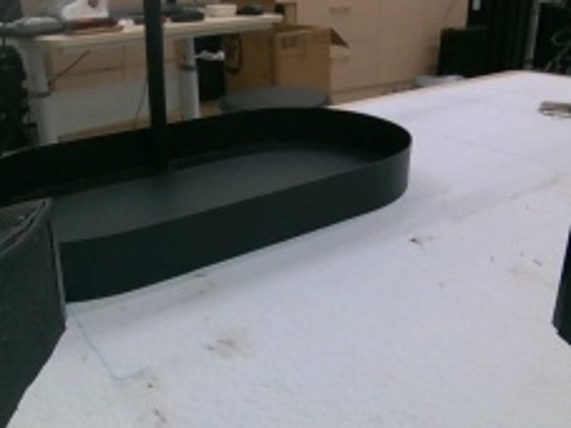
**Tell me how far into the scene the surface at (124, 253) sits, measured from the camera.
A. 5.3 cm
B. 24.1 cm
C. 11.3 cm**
B.

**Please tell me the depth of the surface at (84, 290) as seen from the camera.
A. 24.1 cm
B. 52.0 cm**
A.

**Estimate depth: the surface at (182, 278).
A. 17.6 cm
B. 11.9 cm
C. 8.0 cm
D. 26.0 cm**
D.

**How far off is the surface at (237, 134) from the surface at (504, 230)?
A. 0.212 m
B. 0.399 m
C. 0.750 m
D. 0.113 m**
A.

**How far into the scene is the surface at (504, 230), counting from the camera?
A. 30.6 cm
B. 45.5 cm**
A.

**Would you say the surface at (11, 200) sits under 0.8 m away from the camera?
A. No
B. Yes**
B.

